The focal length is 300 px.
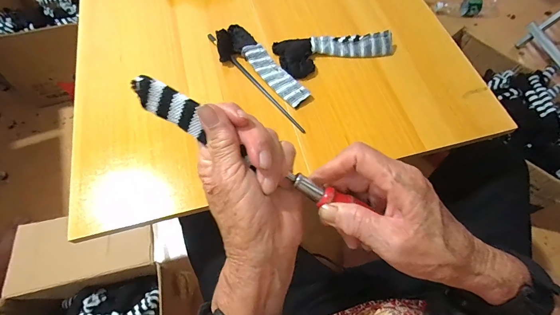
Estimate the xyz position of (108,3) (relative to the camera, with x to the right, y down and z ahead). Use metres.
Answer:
(-0.311, -0.280, 0.553)

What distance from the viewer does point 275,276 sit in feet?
0.745

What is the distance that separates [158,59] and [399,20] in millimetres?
404

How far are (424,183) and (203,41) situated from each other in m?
0.421

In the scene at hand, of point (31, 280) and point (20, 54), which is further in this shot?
point (20, 54)

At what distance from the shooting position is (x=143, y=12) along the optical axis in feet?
1.779

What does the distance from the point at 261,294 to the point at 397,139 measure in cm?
28.4

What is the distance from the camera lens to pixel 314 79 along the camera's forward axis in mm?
458

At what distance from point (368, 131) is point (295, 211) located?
0.744 feet

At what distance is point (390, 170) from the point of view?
0.216 metres

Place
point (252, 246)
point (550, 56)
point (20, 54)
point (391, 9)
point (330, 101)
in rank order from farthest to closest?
1. point (550, 56)
2. point (20, 54)
3. point (391, 9)
4. point (330, 101)
5. point (252, 246)

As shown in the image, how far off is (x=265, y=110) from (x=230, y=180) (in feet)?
0.822

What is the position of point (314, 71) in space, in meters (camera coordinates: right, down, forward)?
(0.052, -0.131, 0.462)

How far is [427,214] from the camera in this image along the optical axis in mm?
208

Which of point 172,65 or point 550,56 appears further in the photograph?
point 550,56

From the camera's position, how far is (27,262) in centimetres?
60.4

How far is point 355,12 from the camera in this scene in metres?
0.539

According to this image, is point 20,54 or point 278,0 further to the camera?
point 20,54

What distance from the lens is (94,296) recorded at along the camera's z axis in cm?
59.3

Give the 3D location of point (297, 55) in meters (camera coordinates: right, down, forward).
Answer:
(0.027, -0.157, 0.471)

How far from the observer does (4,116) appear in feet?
3.523

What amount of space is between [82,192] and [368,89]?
0.413m

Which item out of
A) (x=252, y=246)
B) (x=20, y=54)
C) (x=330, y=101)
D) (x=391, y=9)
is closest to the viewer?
(x=252, y=246)
